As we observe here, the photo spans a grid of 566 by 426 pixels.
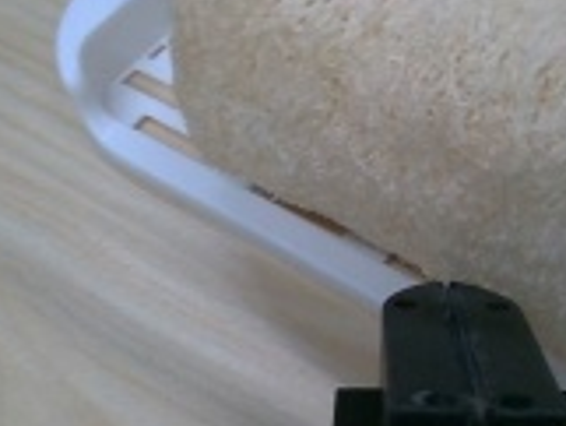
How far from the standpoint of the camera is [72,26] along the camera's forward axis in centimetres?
16.7

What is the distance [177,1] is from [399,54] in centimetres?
3.8

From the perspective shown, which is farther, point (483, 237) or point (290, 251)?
point (290, 251)

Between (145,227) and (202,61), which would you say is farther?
(145,227)

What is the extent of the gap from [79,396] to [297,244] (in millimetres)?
47

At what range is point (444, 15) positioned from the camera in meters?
0.09

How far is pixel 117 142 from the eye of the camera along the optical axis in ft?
0.53

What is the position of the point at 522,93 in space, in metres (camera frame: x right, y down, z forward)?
(0.028, -0.014, 0.089)

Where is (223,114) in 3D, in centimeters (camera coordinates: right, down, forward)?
(-0.8, -1.4, 11.8)

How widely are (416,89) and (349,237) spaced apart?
52 mm

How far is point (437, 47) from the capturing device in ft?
0.31

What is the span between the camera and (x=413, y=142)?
9.8 cm

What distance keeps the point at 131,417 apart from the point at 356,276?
4.6cm

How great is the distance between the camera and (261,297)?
0.14 metres

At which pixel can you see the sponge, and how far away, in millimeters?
[451, 79], 93 millimeters

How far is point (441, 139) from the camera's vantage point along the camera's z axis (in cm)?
9.5

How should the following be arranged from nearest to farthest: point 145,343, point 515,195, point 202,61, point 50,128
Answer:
point 515,195 → point 202,61 → point 145,343 → point 50,128

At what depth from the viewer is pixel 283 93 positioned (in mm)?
108
